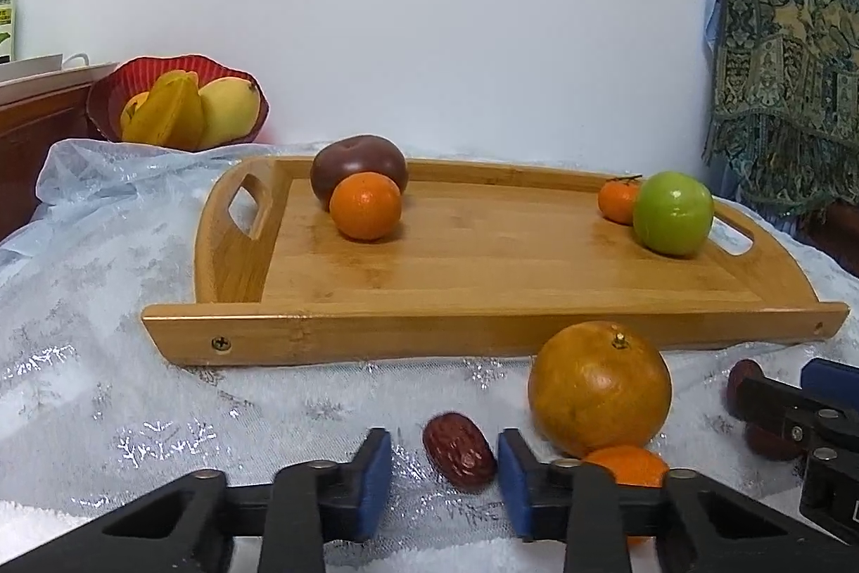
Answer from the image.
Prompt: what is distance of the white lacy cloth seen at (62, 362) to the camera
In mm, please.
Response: Around 192 mm.

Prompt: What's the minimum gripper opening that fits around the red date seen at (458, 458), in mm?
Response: About 19 mm, judging by the image.

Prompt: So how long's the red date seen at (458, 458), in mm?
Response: Probably 30 mm.

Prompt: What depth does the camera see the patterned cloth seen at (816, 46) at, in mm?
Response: Around 649 mm.

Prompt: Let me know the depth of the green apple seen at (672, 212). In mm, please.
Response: Roughly 325 mm.

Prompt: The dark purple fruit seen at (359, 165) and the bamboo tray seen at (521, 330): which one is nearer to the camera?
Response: The bamboo tray is closer.

